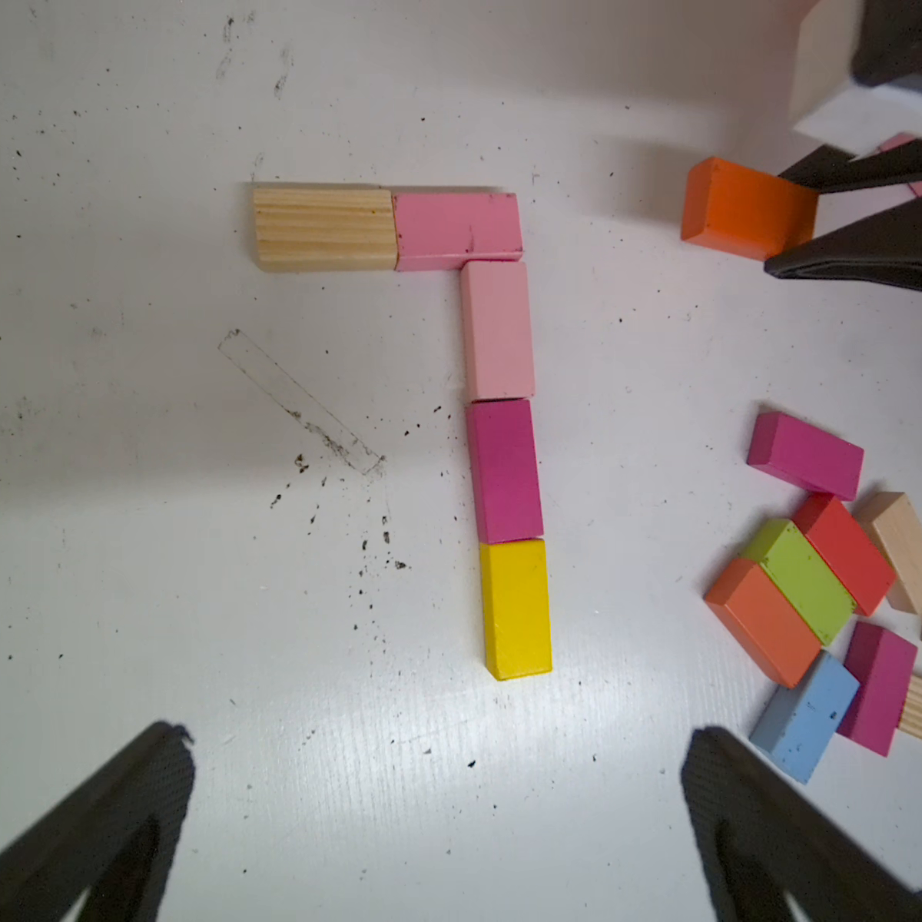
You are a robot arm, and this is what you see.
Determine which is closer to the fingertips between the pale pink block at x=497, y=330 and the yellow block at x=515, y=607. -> The yellow block
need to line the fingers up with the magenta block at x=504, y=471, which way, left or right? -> Right
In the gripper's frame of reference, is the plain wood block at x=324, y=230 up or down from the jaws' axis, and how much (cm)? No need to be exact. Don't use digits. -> Up by seven centimetres
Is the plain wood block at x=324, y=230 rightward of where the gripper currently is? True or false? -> False
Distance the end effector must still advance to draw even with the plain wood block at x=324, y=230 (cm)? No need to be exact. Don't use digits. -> Eighteen centimetres
